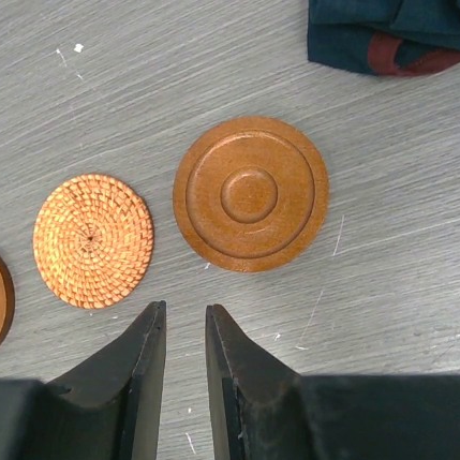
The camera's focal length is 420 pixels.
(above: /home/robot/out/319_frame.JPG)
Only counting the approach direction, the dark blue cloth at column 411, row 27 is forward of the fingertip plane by 16.6 cm.
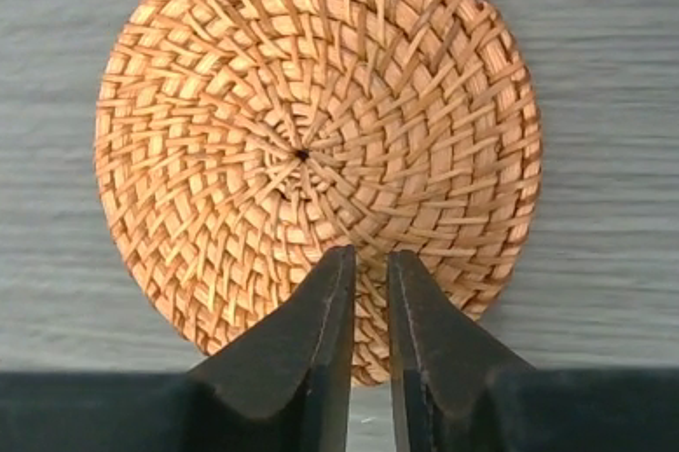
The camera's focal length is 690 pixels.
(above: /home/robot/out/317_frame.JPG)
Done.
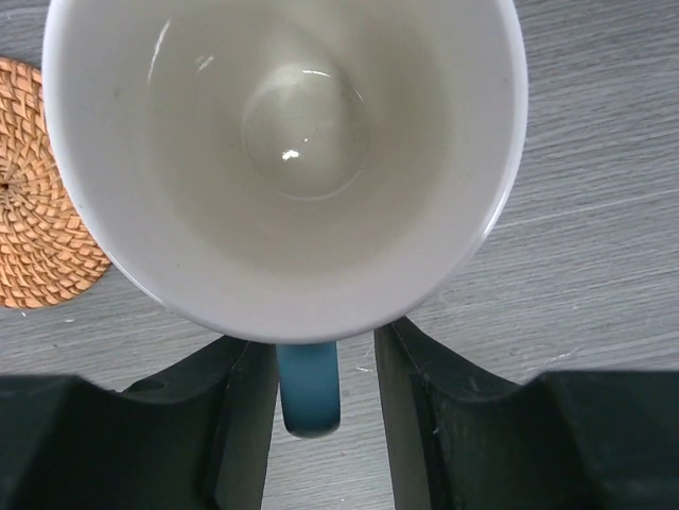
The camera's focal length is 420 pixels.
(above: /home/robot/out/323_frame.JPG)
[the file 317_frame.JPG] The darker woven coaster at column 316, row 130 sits 3.1 cm from the gripper's fingertips.
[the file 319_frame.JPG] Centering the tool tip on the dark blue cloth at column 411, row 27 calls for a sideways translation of 12.4 cm to the right.
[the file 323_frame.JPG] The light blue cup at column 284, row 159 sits 6.1 cm from the gripper's fingertips.
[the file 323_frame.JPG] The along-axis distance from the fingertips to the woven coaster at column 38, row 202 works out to 5.2 cm.
